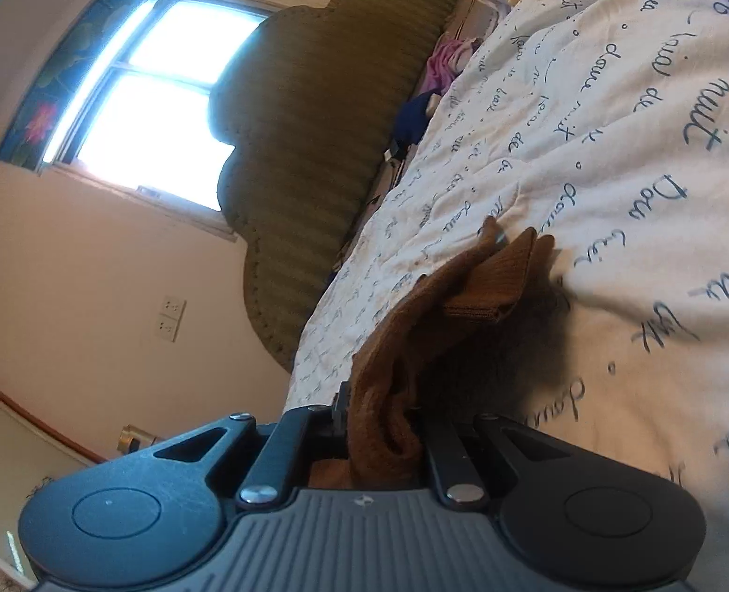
1. For this image, determine the depth of the surface at 651,294. Answer in centimeters. Digits only.
12.2
2. Compute the norm of the vector from the surface at 148,241 to the surface at 92,347. Answer in centimeters. Digits only.
49.6
3. Tell me the distance from the viewpoint to the surface at 200,63. Answer in centimeters. Digits only.
118.2
4. Depth of the surface at 148,241 from the viewer (centimeters)? Digits only.
112.6
